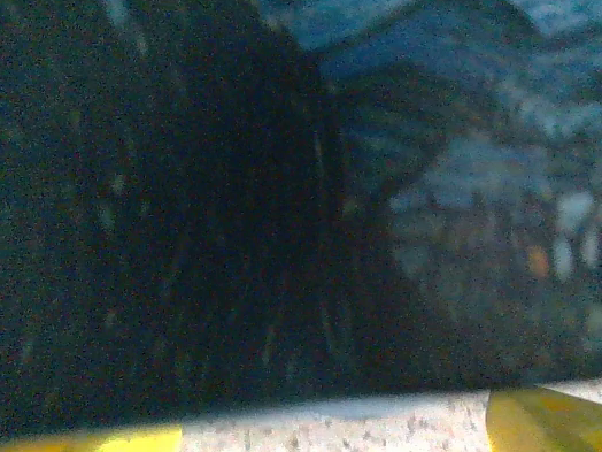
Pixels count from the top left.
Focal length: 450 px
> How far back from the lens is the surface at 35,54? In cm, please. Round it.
4
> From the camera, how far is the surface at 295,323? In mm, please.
39
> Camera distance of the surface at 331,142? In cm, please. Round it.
4
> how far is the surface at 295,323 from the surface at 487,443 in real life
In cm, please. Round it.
11
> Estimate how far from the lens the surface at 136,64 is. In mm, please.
37
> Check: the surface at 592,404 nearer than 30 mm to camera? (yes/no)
No
